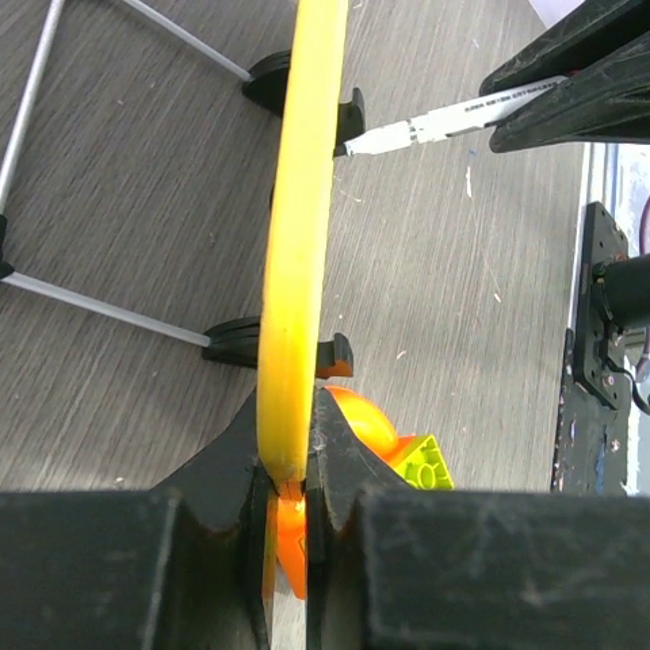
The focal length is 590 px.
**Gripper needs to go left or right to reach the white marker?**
right

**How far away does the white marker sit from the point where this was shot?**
about 19.0cm

